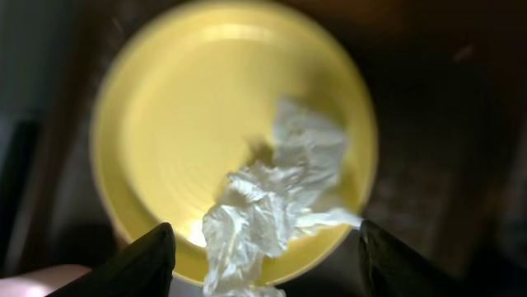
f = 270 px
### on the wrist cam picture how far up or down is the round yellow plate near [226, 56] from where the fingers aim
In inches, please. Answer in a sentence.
For the arm to point straight at the round yellow plate, its up/down shift in the gripper's own frame is 2.0 inches up.

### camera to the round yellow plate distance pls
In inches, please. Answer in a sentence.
In this image, the depth of the round yellow plate is roughly 7.2 inches.

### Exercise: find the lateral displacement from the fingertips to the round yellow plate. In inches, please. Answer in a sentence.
In the left-right direction, the round yellow plate is displaced from the claw by 1.0 inches left.

